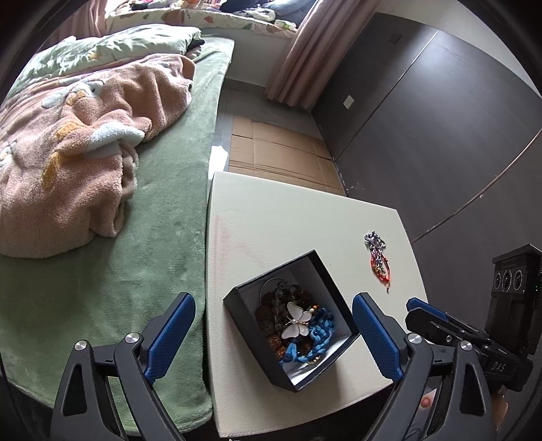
**Question:** Determine whether the black square box located at <237, 299> is positioned at a distance of less than 300 mm from the camera.
**Answer:** yes

**Question:** Now find how far point <395, 280> is from point <382, 264>.
**Answer:** 43 mm

**Question:** What is the distance between the camera and point <395, 280>?
**Answer:** 344 mm

**Question:** Find out if the white butterfly brooch located at <297, 321> is farther than 500 mm from the camera
**Answer:** no

**Question:** Give the depth of the green blanket located at <152, 237> relative to the camera.
**Answer:** 220 mm

